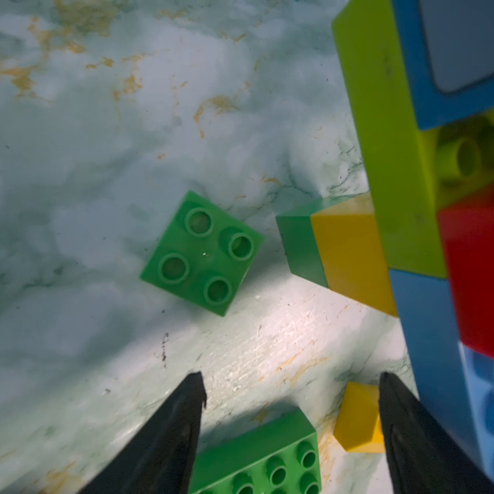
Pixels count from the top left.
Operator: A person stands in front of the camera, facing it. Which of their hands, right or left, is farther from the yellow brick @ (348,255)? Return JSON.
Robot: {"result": "right"}
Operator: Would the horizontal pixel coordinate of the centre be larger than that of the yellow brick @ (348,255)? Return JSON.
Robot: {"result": "no"}
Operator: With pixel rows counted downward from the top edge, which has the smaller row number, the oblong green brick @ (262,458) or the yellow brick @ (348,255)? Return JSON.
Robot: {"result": "the yellow brick"}
